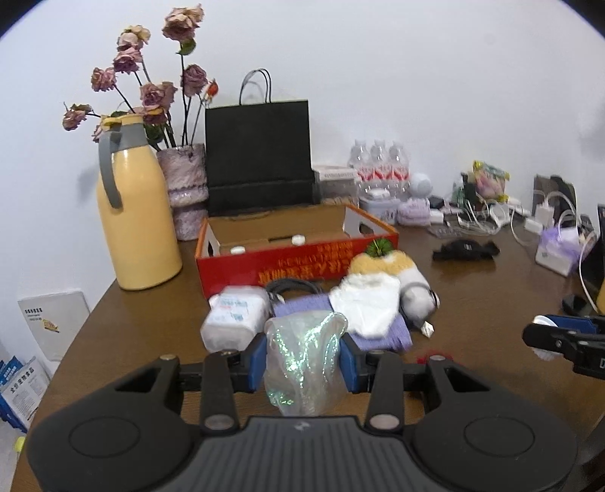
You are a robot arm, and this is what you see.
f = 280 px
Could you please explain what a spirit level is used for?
A spirit level is used to check whether a surface is perfectly horizontal or vertical.
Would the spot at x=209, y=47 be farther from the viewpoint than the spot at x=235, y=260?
yes
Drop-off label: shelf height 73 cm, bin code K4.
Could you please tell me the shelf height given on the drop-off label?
The shelf height on the label is 73 cm.
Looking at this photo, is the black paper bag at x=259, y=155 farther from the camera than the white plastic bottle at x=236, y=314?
yes
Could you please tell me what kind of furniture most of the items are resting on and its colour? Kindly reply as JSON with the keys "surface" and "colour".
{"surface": "table", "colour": "brown"}
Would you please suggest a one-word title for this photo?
Clutter
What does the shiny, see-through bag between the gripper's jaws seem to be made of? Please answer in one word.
Plastic
